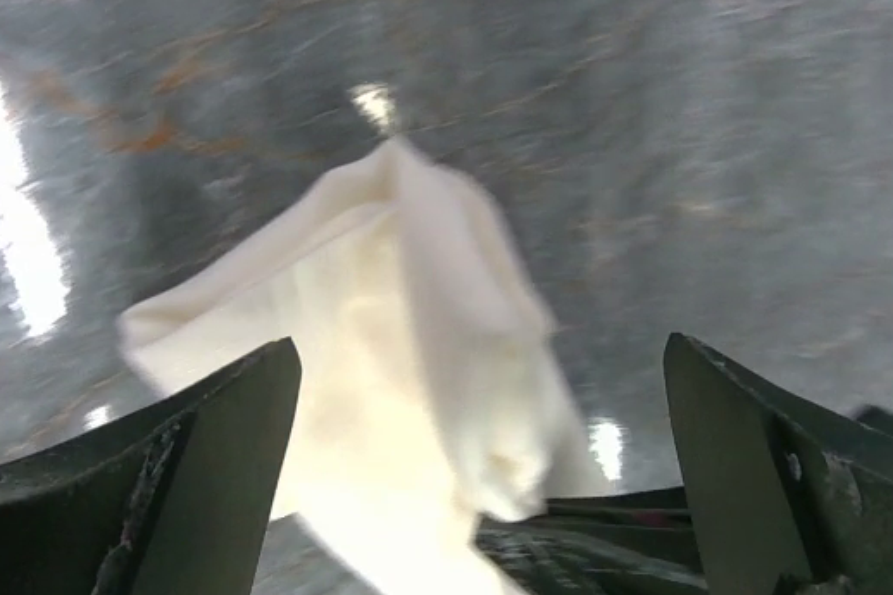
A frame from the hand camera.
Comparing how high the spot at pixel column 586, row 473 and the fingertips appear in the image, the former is lower.
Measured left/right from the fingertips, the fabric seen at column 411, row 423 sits 0.8 in left.
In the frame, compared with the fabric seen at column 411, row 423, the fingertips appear higher.
